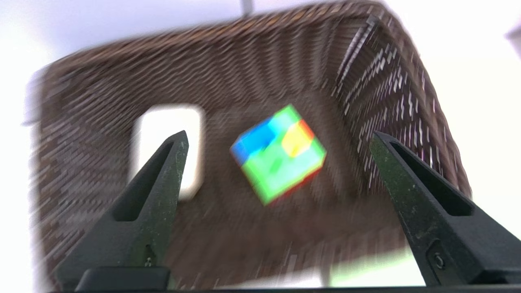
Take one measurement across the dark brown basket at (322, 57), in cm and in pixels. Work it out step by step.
True size ≈ 19.6 cm
Edges: (220, 25), (267, 275)
Size in pixels = sqrt((267 - 220)^2 + (275 - 25)^2) = 254 px
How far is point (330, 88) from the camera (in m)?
0.301
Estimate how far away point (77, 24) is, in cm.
21.5
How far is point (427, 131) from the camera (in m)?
0.195
